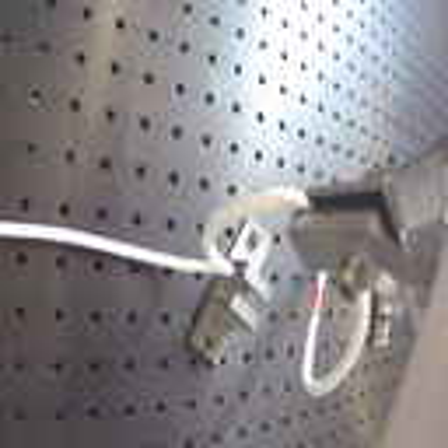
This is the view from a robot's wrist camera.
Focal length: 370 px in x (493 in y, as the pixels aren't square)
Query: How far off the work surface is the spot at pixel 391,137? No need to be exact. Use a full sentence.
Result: Relative to the work surface, the height of the spot at pixel 391,137 is 0 millimetres.
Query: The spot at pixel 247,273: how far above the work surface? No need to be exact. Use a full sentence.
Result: Relative to the work surface, the height of the spot at pixel 247,273 is 29 millimetres.
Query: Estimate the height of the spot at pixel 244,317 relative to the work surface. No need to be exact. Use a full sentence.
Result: The spot at pixel 244,317 is 28 millimetres above the work surface.
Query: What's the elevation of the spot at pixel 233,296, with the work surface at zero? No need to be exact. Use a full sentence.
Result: Measured up from the work surface, the spot at pixel 233,296 is at 27 millimetres.
